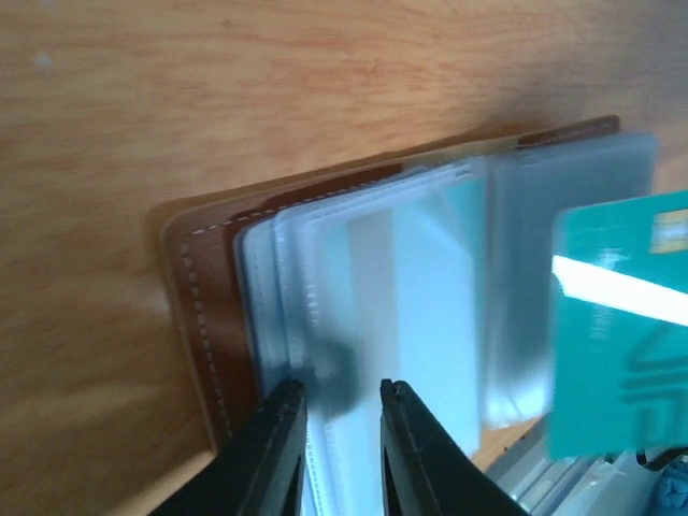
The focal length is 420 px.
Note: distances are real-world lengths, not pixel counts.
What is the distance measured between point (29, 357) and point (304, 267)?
4.7 cm

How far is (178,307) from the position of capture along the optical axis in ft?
0.26

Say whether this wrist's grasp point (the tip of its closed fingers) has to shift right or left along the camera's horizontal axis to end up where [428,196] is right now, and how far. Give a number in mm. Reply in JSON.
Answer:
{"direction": "right", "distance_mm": 20}

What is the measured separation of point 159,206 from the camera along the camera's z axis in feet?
0.23

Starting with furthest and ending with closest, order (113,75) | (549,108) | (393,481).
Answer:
(549,108), (393,481), (113,75)

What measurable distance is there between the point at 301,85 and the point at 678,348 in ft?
0.37

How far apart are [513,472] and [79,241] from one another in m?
0.26

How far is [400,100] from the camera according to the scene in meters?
0.10

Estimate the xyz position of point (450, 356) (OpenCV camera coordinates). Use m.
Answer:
(0.032, 0.029, 0.121)

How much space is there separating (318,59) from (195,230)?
0.04 metres

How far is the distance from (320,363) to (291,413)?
1.4 cm

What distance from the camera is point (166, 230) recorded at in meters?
0.07

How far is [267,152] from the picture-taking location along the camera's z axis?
0.08 m

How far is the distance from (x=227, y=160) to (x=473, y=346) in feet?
0.30

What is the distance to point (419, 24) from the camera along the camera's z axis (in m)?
0.10

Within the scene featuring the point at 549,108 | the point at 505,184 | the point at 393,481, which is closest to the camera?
the point at 393,481

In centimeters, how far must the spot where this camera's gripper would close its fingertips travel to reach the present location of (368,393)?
1.0

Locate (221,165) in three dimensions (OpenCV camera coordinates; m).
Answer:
(-0.022, -0.016, 0.076)

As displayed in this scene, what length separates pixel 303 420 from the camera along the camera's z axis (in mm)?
89

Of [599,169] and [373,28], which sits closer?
[373,28]

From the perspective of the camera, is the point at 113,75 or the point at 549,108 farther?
the point at 549,108

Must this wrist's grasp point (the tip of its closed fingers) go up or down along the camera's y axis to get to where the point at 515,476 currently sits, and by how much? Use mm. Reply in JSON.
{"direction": "down", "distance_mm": 93}

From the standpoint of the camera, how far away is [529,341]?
0.13 m

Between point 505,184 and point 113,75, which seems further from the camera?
point 505,184

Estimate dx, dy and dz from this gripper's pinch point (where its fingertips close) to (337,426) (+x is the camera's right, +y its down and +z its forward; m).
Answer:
(-0.001, 0.007, 0.004)

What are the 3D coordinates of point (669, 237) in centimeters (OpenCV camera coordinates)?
(7.5, -0.4, 9.5)

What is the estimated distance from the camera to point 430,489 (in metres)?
0.06
